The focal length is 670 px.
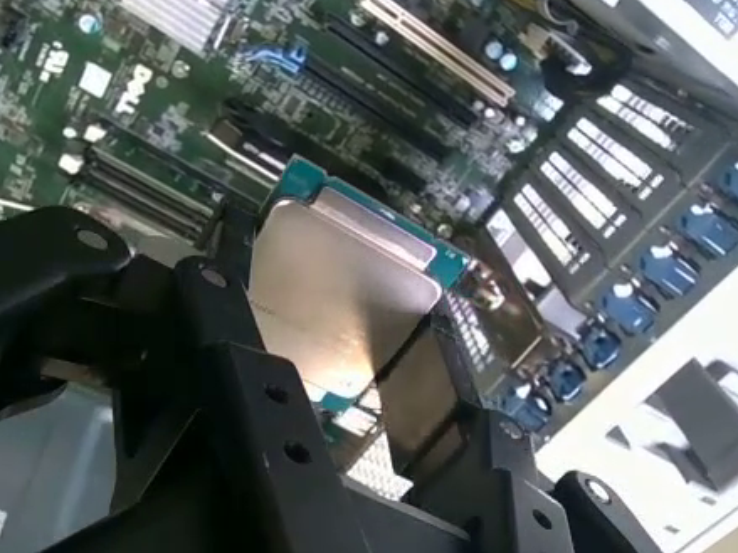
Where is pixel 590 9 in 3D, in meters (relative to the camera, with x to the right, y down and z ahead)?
(0.082, -0.099, 0.260)

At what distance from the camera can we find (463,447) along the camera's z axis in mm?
119

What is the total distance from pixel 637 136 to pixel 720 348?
0.776 feet

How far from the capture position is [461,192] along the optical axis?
37.3cm

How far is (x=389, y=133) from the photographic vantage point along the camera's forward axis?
0.351 metres

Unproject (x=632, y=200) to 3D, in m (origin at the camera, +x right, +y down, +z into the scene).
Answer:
(0.108, -0.031, 0.285)

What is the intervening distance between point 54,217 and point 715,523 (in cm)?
63.1

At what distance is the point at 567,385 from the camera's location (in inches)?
11.45

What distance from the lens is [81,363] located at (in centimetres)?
10.0

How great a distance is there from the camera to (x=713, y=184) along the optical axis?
0.258m

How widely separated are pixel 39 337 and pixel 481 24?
284 millimetres

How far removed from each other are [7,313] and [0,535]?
293mm

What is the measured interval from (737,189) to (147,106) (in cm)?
26.0

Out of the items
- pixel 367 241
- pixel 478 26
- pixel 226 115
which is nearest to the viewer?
pixel 367 241

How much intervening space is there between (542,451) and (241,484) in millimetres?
217

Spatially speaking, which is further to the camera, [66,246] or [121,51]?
[121,51]

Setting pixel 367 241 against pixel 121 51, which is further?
pixel 121 51

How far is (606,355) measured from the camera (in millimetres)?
282

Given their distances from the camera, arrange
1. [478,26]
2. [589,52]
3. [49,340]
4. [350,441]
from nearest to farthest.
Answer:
[49,340]
[589,52]
[478,26]
[350,441]

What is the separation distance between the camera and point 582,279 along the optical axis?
288 millimetres

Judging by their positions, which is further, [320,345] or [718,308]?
[718,308]

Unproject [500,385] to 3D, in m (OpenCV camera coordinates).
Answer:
(0.058, 0.049, 0.301)

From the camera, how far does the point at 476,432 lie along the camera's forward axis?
119 millimetres
